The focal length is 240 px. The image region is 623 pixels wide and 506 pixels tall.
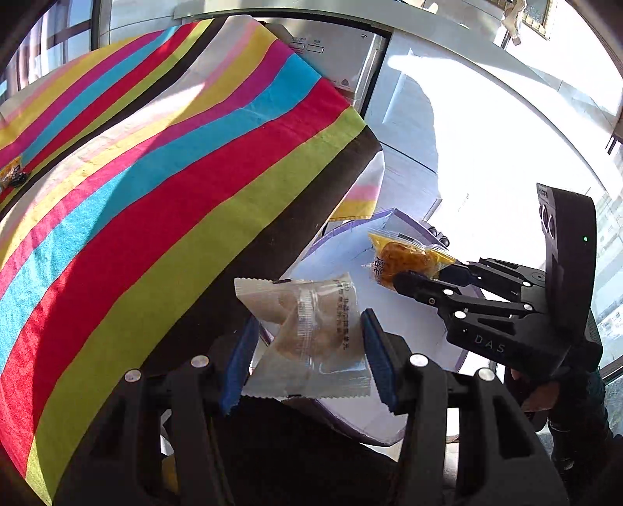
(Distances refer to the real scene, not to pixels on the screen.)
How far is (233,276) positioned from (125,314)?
0.248ft

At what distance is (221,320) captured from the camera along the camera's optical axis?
0.421 feet

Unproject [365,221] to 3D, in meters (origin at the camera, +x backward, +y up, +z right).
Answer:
(-0.383, 0.057, 0.089)

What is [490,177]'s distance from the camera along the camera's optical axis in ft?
1.166

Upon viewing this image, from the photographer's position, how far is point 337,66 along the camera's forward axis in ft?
1.016

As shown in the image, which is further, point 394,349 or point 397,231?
point 397,231

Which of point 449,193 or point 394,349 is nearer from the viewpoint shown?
point 394,349

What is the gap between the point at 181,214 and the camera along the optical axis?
0.533 ft

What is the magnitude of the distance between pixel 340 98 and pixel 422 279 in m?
0.320

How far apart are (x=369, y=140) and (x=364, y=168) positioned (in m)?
0.065

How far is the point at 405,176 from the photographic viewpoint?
466 mm

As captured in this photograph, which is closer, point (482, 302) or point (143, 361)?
point (143, 361)

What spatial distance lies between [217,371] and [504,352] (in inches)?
5.47

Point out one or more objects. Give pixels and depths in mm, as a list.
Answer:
- striped multicoloured tablecloth [156, 195]: 169 mm
- striped cloth [156, 175]: 183 mm

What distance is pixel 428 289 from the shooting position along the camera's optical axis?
156mm

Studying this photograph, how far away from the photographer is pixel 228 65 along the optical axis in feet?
0.991

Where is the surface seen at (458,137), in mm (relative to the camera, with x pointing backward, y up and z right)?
(-350, 224, 281)

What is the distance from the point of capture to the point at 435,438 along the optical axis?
41 millimetres
